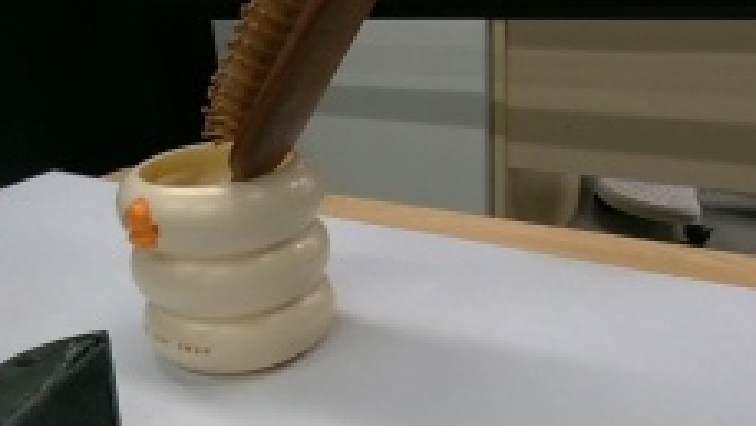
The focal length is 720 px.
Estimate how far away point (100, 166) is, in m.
1.658
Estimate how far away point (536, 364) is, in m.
0.355
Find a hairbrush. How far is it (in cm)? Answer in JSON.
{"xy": [308, 8], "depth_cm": 28.0}
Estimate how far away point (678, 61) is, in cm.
131.4
